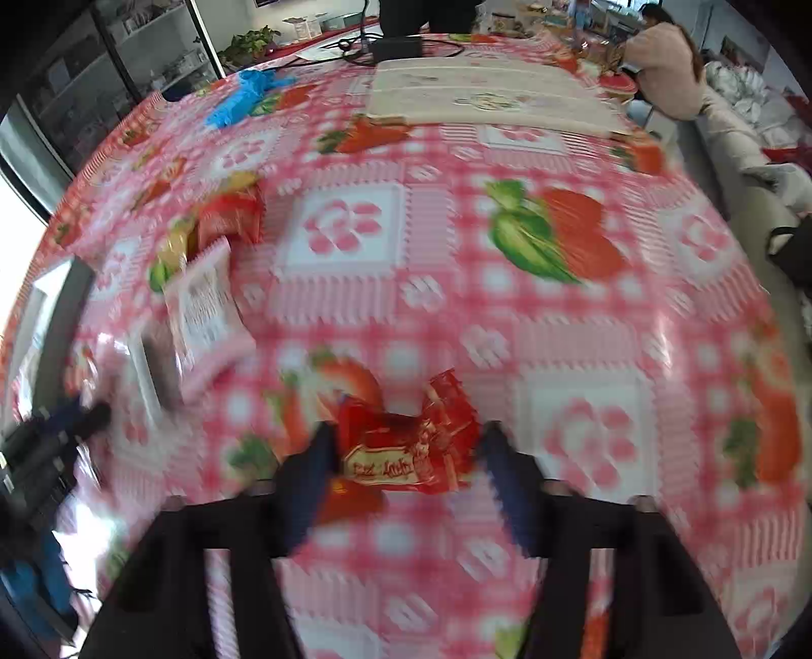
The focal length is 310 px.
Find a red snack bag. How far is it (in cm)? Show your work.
Pixel: (390, 451)
Endpoints: (342, 460), (478, 423)
Span in pixels = sqrt((478 - 342)^2 + (460 - 423)^2) = 141 px
Physical span ≈ 4.9 cm
Depth = focal length * physical span / span in pixels = 310 * 4.9 / 141 = 10.8 cm
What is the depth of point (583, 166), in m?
0.18
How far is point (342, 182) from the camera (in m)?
0.19
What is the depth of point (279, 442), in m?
0.13
